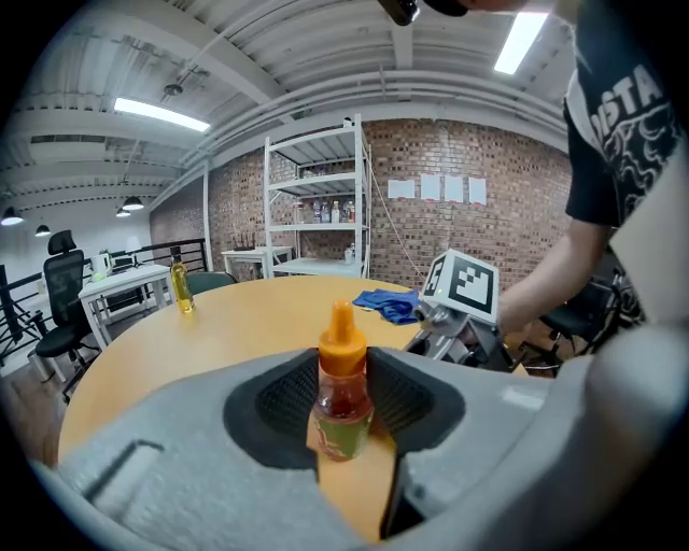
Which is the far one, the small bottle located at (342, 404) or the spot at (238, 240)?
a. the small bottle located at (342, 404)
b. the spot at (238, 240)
b
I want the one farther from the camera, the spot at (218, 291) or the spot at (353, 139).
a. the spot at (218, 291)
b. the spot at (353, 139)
b
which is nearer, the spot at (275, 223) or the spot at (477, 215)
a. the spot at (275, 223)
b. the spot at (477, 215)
b
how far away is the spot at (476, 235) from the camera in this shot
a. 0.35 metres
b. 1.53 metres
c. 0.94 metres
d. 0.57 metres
b
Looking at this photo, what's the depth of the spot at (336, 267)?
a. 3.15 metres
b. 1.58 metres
b
